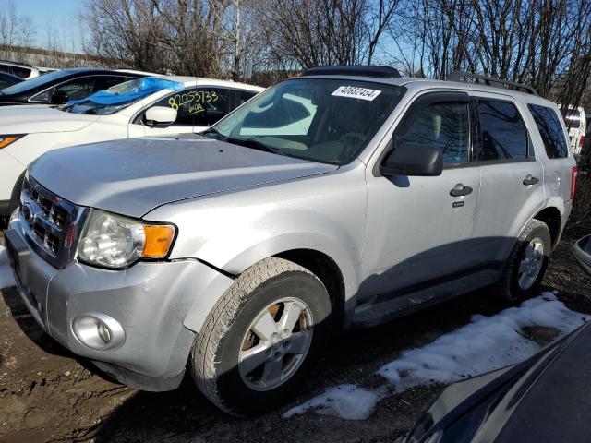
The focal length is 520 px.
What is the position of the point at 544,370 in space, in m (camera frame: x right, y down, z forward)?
(0.74, 0.45, 1.56)

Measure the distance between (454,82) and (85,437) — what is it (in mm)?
3307

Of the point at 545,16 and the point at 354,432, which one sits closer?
the point at 354,432

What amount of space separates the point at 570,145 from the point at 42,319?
464cm

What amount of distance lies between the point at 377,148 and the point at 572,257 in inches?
171

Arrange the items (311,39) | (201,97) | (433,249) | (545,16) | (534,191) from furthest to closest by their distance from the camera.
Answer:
1. (311,39)
2. (545,16)
3. (201,97)
4. (534,191)
5. (433,249)

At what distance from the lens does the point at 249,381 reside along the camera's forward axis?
8.45 feet

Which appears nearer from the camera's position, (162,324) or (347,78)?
(162,324)

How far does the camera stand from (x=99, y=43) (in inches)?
834

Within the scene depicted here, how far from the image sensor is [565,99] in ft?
26.3

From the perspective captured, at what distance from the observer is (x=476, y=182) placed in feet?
11.6

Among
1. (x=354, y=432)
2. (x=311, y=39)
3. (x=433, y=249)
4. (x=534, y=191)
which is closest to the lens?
(x=354, y=432)

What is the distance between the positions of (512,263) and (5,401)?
12.1 ft

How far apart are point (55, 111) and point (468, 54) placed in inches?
260

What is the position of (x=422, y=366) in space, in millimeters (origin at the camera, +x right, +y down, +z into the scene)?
(804, 921, 3293)

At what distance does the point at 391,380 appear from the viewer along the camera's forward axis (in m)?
3.11

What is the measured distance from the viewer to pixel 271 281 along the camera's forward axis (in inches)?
96.6

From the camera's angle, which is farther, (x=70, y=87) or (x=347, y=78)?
(x=70, y=87)

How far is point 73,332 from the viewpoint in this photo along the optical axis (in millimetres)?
2242

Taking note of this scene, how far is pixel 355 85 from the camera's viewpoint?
3.49 meters

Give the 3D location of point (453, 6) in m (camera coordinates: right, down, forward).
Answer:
(2.63, -3.56, 8.63)

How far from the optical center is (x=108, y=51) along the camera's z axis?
20.8m

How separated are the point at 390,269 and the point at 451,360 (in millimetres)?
819
